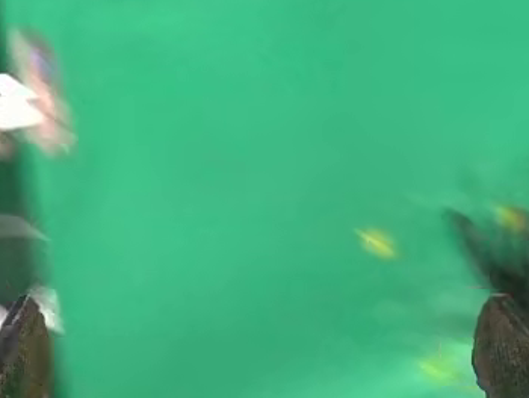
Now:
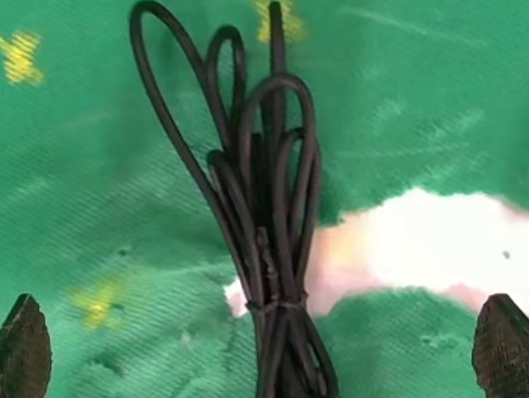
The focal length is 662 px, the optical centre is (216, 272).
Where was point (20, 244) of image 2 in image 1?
[372, 332]
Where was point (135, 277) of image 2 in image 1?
[441, 349]
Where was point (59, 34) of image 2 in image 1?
[389, 221]
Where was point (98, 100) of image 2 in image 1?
[413, 254]
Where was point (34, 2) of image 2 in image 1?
[374, 206]
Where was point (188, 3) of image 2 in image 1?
[458, 204]
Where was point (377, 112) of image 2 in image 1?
out of view
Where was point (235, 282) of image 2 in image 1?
hidden
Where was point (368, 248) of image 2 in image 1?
out of view
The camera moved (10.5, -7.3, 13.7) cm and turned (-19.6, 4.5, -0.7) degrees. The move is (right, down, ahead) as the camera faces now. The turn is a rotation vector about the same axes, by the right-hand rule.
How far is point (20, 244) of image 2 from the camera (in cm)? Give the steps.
Match in image 1: (372, 332)
Lens distortion: small
Without the rotation = (372, 332) rotated by (19.6, -4.5, 0.7) degrees = (322, 104)
Shift in x = 322 - 20 = 302 px
Pixels from centre = 322 - 216 = 106 px
Depth = (focal length * move right - pixels from centre * move ahead) / shift = (662 * 10.5 - 106 * 13.7) / 302 = (6951 - 1452.2) / 302 = 5498.8 / 302 = 18.2 cm
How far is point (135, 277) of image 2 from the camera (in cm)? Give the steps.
Match in image 1: (441, 349)
Lens distortion: small
Without the rotation = (441, 349) rotated by (19.6, -4.5, 0.7) degrees = (388, 123)
Shift in x = 388 - 135 = 253 px
Pixels from centre = 388 - 216 = 172 px
Depth = (focal length * move right - pixels from centre * move ahead) / shift = (662 * 10.5 - 172 * 13.7) / 253 = (6951 - 2356.4) / 253 = 4594.6 / 253 = 18.2 cm
